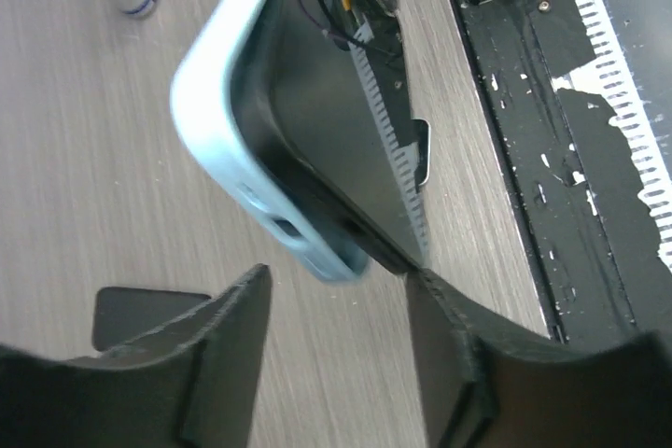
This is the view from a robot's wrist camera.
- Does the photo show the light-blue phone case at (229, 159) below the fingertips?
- No.
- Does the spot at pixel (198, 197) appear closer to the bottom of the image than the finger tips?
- No.
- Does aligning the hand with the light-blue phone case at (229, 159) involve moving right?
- No.
